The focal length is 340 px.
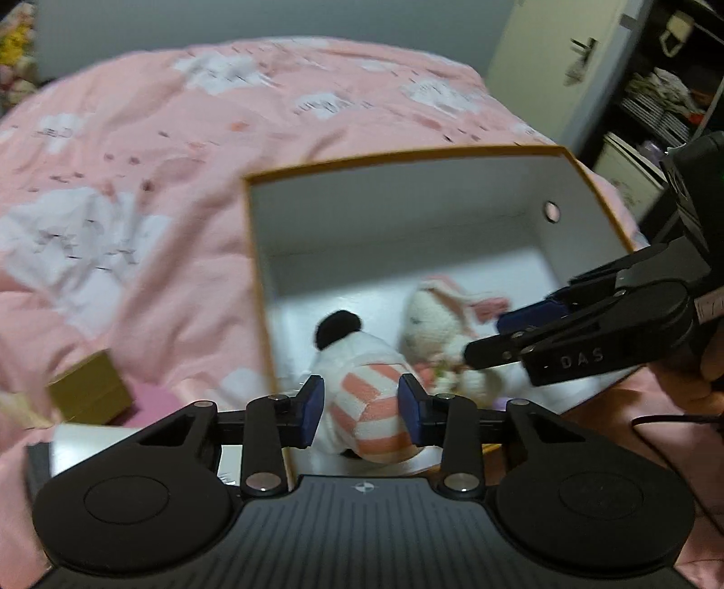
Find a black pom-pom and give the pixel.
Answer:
[339, 328]

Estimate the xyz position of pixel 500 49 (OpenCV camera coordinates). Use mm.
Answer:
(1006, -1885, 1834)

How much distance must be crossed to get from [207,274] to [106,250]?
12.8 cm

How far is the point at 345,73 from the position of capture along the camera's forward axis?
0.743 metres

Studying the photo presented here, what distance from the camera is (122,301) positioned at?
23.4cm

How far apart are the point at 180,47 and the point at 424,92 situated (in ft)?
5.086

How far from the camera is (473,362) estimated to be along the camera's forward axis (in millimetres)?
200

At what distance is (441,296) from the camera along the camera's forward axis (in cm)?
24.0

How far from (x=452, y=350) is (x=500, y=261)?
0.158 metres

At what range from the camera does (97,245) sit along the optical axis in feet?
0.874

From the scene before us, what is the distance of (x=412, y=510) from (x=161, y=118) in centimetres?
60.6

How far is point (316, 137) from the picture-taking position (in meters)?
0.361

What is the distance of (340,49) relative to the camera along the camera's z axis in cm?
91.7

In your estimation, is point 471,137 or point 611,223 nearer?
point 611,223

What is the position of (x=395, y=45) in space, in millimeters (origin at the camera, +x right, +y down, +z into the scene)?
(195, -1655, 1697)

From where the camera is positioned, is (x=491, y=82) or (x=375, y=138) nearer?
(x=375, y=138)

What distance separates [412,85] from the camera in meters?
0.714

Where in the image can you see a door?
[557, 68]

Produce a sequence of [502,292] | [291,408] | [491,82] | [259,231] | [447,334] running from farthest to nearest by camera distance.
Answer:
1. [491,82]
2. [502,292]
3. [259,231]
4. [447,334]
5. [291,408]
